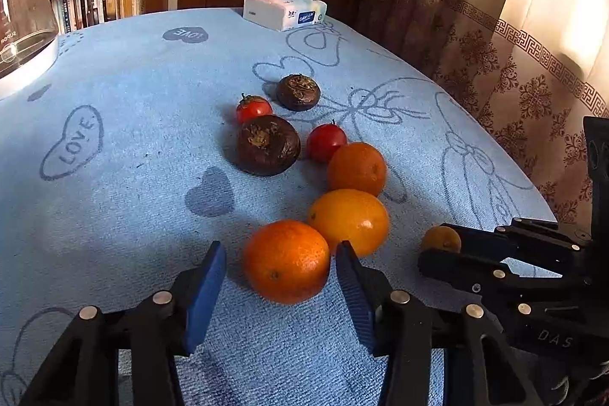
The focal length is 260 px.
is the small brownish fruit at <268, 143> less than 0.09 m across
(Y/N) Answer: Y
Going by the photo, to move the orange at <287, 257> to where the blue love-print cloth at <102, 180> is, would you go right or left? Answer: left
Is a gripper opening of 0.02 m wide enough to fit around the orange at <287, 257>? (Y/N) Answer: N
